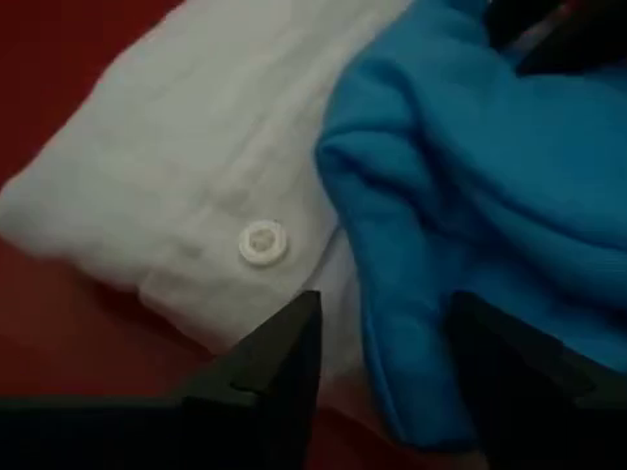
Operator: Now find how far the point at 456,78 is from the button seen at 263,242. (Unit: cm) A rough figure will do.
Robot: 7 centimeters
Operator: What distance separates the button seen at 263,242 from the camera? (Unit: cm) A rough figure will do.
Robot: 12 centimeters
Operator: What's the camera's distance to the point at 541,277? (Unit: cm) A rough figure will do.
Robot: 11 centimeters
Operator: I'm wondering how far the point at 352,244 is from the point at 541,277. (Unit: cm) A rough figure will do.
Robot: 5 centimeters
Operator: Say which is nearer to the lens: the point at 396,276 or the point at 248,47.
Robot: the point at 396,276
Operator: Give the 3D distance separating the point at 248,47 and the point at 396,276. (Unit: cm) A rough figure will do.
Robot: 10 centimeters
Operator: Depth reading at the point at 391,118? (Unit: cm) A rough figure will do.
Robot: 11 centimeters
